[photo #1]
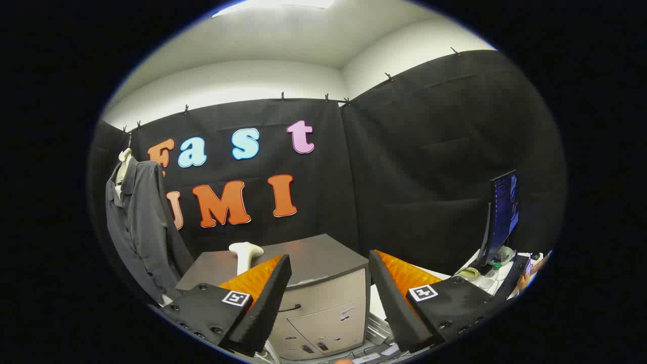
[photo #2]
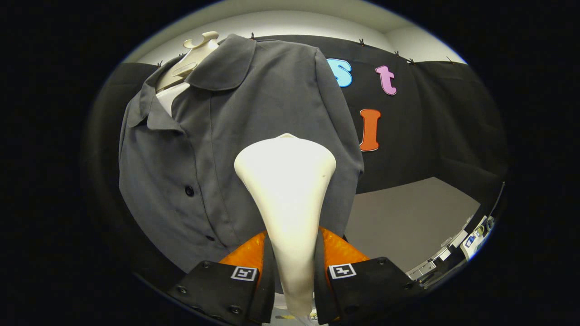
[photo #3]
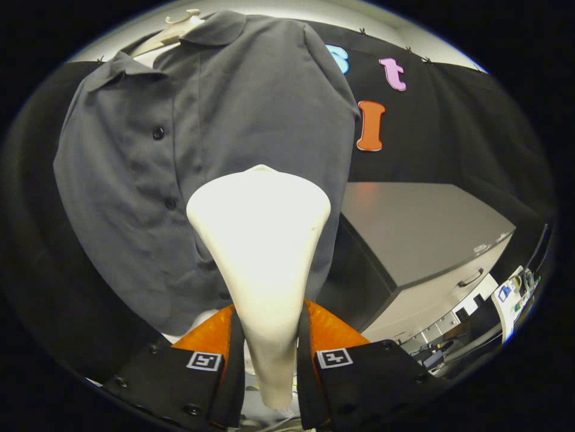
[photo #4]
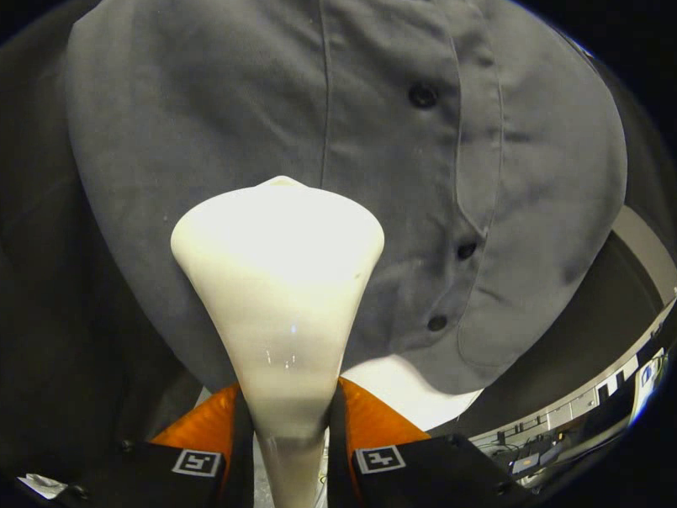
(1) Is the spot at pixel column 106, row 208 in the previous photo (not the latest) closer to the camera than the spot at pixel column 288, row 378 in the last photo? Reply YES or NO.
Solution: NO
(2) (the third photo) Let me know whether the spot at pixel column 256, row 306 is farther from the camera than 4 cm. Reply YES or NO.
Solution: YES
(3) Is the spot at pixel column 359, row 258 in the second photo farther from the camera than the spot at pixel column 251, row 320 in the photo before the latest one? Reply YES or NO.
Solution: NO
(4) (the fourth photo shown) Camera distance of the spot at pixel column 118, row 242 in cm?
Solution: 13.2 cm
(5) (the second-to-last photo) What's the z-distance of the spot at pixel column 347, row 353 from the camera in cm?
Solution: 6.2 cm
